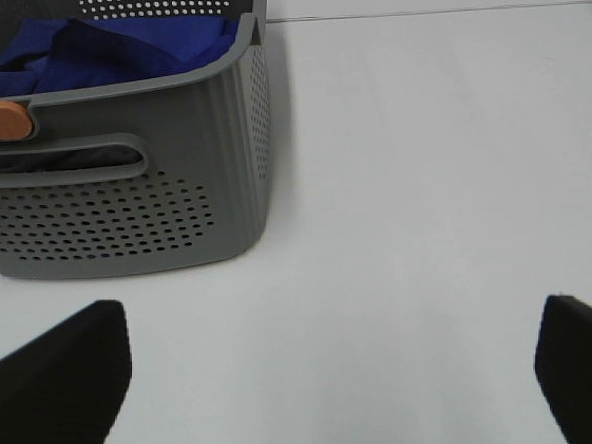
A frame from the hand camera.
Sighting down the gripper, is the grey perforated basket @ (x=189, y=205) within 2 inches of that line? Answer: No
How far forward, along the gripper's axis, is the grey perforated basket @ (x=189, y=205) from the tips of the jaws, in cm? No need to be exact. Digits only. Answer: 25
